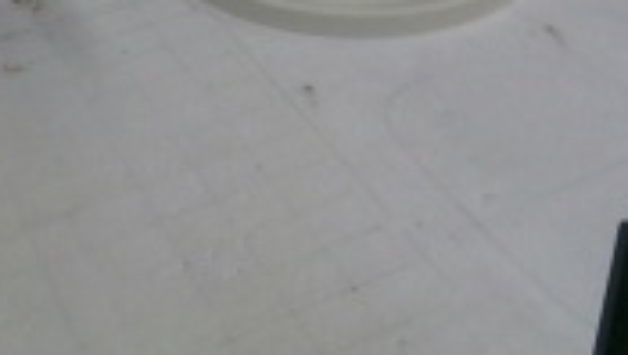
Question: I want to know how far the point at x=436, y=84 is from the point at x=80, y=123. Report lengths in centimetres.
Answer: 15.4 centimetres

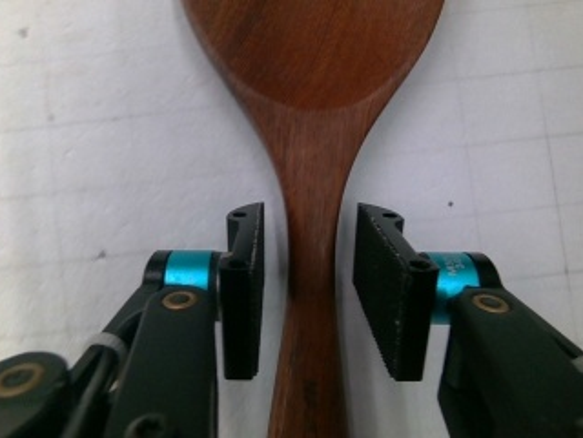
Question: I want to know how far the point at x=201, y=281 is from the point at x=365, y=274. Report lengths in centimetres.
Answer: 3.7 centimetres

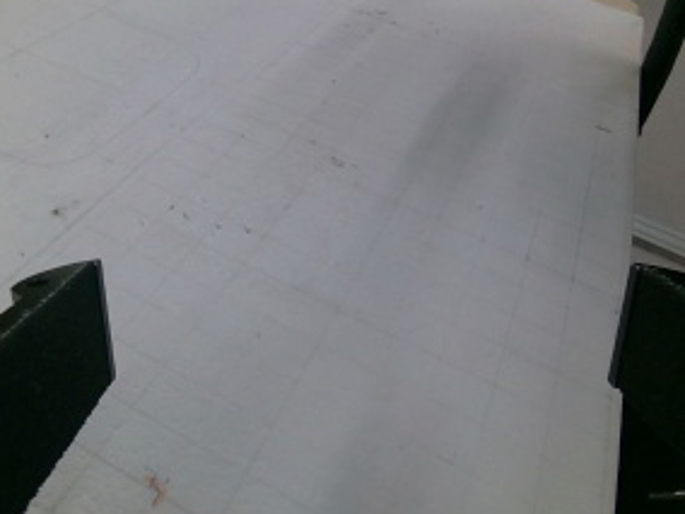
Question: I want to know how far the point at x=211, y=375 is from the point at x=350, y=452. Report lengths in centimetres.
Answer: 5.9 centimetres

